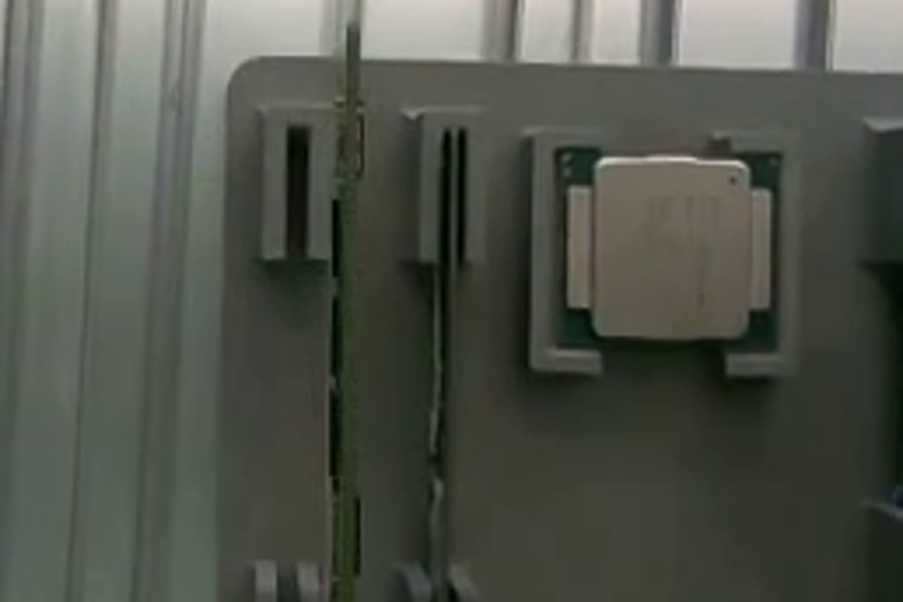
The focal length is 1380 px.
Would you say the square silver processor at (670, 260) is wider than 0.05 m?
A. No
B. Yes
A. No

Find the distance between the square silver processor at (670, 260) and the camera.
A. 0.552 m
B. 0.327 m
B. 0.327 m

